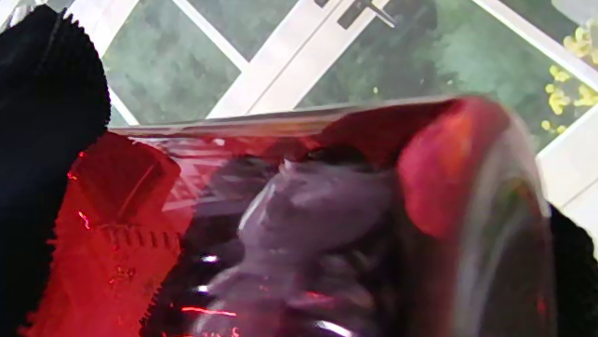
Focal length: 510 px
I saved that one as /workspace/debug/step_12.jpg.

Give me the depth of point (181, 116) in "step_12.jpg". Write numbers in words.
Sixty-seven centimetres
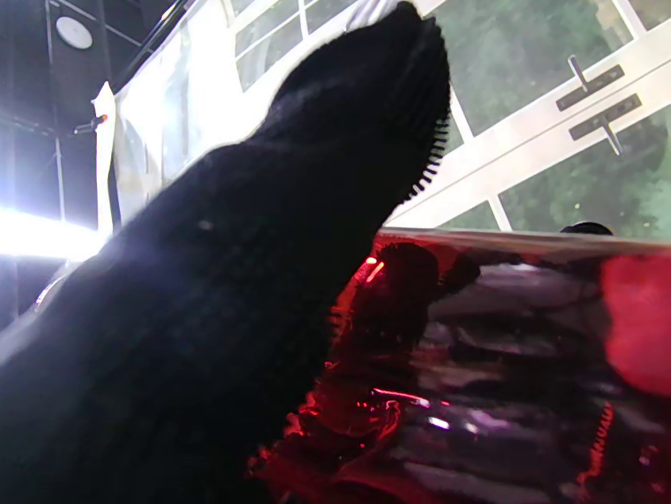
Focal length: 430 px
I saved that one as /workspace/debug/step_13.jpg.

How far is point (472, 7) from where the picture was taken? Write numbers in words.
Fifty-nine centimetres
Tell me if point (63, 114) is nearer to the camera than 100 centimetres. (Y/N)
N
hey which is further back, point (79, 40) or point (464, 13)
Point (79, 40)
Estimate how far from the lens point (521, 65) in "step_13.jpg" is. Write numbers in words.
Fifty-four centimetres
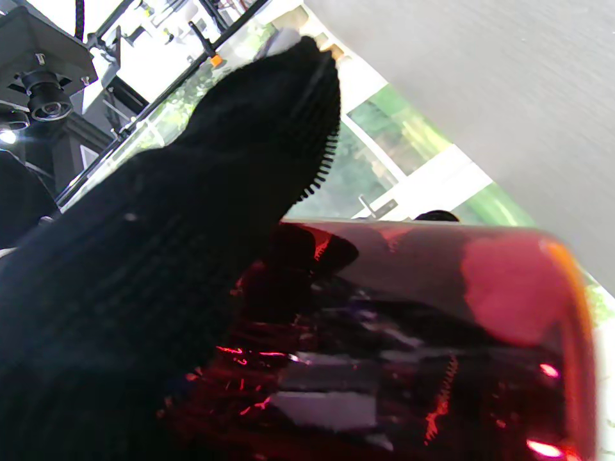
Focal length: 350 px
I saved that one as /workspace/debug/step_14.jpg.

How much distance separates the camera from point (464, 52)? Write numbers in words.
Thirty-eight centimetres
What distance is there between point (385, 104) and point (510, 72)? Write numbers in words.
Thirty-three centimetres
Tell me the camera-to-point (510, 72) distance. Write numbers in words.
Thirty-four centimetres
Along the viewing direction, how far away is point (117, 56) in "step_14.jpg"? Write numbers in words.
One hundred fifty-nine centimetres
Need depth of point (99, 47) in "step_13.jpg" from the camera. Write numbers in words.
Three hundred five centimetres
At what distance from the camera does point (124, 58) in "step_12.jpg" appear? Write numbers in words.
Seventy-two centimetres
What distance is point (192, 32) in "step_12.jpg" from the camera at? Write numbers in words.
Sixty-six centimetres
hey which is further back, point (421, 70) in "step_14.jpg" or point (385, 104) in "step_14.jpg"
Point (385, 104) in "step_14.jpg"
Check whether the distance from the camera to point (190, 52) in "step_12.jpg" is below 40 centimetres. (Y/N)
N
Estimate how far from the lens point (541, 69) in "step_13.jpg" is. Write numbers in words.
Fifty-two centimetres
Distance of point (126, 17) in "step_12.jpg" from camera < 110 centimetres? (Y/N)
Y
